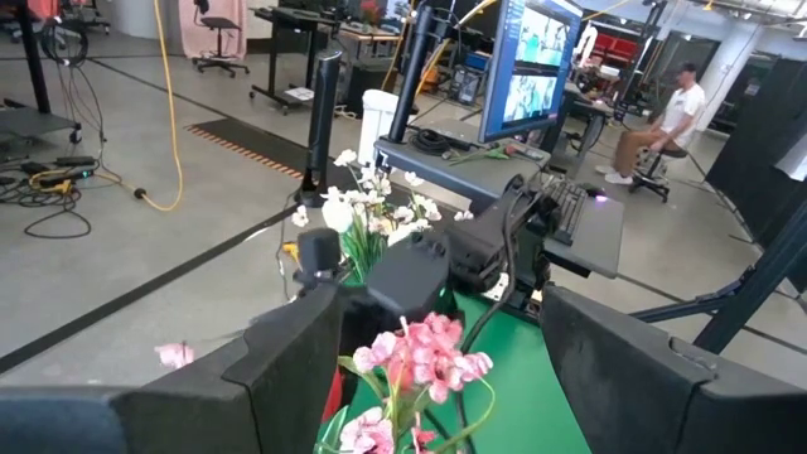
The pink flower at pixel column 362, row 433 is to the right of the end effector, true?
No
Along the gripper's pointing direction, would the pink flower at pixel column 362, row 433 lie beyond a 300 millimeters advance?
No
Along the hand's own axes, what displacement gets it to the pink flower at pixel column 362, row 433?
Left 41 millimeters, down 169 millimeters and forward 117 millimeters
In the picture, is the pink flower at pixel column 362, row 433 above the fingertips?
No
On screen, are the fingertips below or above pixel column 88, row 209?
Below
